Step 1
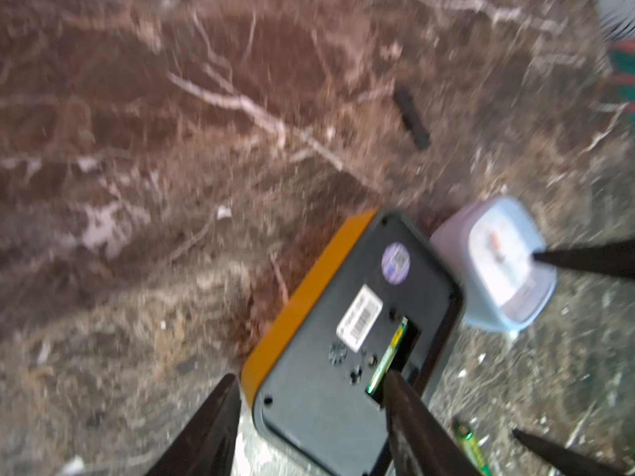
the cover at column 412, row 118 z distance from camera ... 248 mm
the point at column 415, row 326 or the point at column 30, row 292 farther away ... the point at column 415, row 326
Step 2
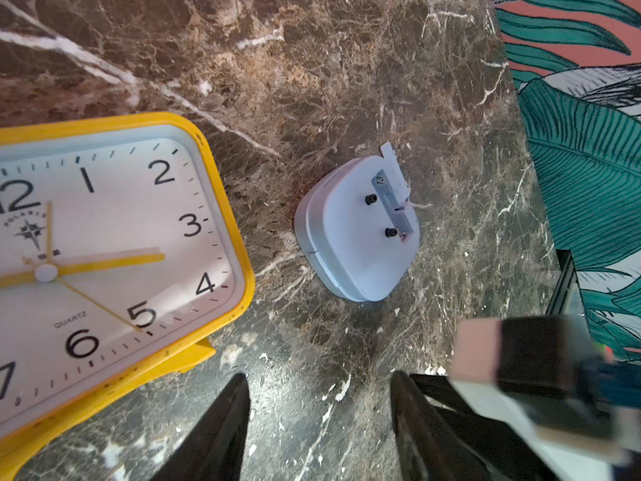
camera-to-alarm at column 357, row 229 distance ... 190 mm
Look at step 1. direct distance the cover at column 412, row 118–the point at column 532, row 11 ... 278 mm
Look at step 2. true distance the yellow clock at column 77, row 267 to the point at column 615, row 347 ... 999 mm
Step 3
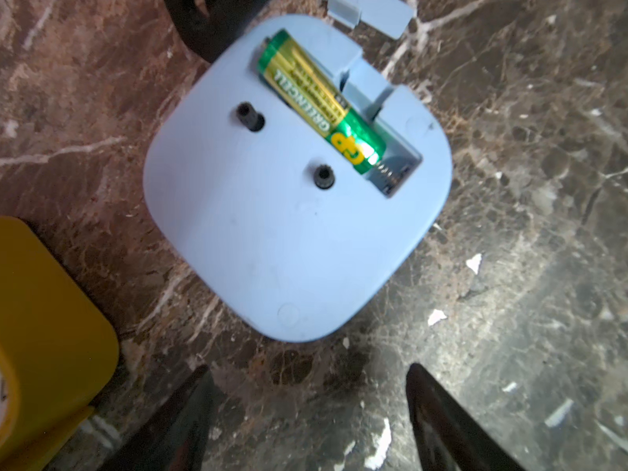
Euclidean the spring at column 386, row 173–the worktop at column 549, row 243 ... 91 mm
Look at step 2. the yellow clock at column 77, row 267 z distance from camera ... 110 mm
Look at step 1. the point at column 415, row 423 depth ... 72 mm
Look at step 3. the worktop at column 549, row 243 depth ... 119 mm
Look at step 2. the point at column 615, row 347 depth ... 658 mm
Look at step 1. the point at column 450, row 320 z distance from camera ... 196 mm
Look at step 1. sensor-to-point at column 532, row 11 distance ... 354 mm
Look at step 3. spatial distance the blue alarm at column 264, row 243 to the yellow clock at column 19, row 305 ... 97 mm
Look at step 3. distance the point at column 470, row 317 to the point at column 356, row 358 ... 53 mm
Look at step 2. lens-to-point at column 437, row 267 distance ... 313 mm
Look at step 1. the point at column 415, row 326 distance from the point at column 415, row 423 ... 120 mm
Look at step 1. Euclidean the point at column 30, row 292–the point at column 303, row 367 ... 141 mm
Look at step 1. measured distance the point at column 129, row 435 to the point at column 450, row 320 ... 206 mm
